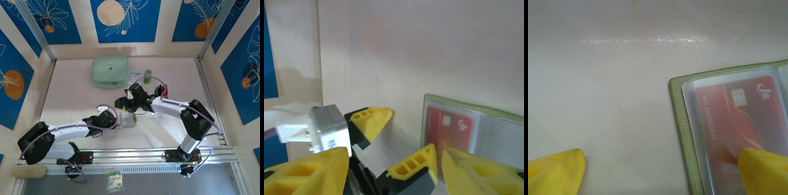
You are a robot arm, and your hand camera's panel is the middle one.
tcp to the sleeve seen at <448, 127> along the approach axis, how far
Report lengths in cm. ~6.8 cm.
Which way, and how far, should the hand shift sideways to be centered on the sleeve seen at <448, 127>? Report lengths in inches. 2.2 in right.
